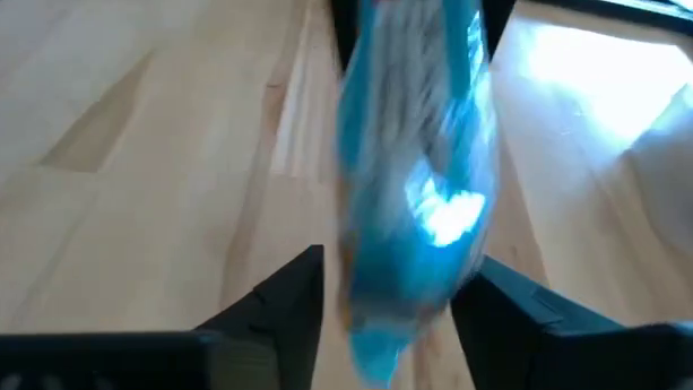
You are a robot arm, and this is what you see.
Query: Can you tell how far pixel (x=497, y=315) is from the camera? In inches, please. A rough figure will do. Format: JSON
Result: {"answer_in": 3}
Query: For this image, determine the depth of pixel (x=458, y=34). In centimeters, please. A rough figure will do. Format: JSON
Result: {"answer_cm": 7}
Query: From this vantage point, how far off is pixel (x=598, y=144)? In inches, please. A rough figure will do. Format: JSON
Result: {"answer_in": 12}
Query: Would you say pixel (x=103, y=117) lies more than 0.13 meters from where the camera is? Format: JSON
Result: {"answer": true}
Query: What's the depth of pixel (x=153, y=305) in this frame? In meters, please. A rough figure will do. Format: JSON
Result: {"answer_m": 0.17}
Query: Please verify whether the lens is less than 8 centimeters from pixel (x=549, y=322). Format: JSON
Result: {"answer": true}
